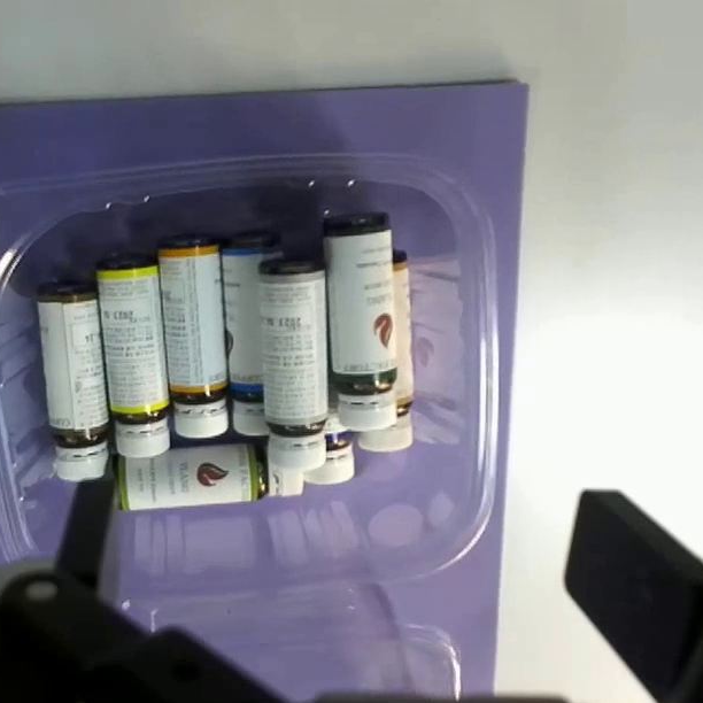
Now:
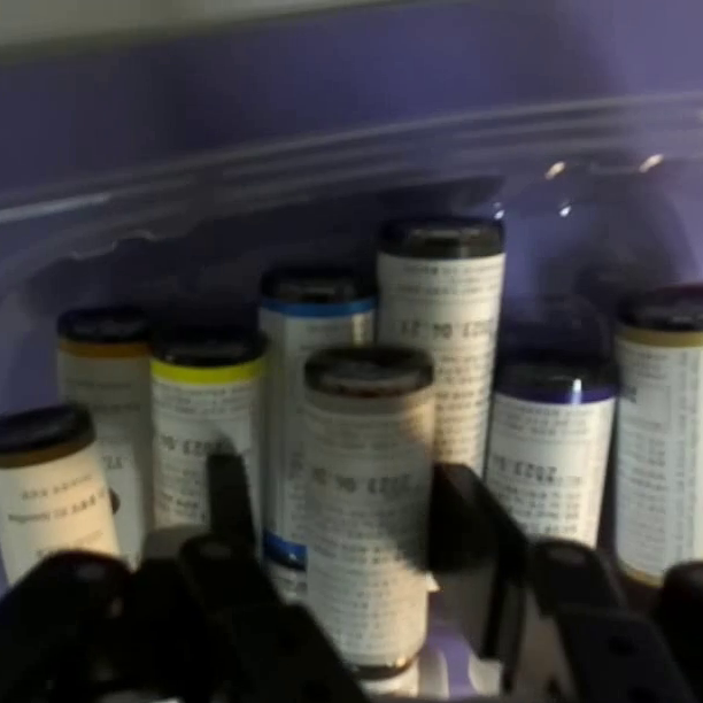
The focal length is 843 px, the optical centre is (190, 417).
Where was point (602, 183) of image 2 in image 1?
[325, 193]
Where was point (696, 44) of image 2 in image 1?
[363, 125]
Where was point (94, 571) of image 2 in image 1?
on the gripper
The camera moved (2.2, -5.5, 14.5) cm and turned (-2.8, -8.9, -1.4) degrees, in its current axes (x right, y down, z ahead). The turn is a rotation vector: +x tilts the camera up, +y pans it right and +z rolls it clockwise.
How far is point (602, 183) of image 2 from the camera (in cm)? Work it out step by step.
In image 1: (325, 193)
Lens distortion: small
Without the rotation = (325, 193) rotated by (2.8, 8.9, 1.4) degrees = (473, 144)
Shift in x = 473 − 602 = -129 px
Pixels from centre = 473 − 190 = 283 px
Depth = (focal length × move right − pixels from centre × move ahead) ÷ shift = (843 × 2.2 − 283 × 14.5) ÷ (-129) = (1854.6 − 4103.5) ÷ (-129) = -2248.9 ÷ (-129) = 17.4 cm
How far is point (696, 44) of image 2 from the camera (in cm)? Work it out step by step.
In image 1: (363, 125)
Lens distortion: small
Without the rotation = (363, 125) rotated by (2.8, 8.9, 1.4) degrees = (518, 69)
Shift in x = 518 − 696 = -178 px
Pixels from centre = 518 − 190 = 328 px
Depth = (focal length × move right − pixels from centre × move ahead) ÷ shift = (843 × 2.2 − 328 × 14.5) ÷ (-178) = (1854.6 − 4756) ÷ (-178) = -2901.4 ÷ (-178) = 16.3 cm
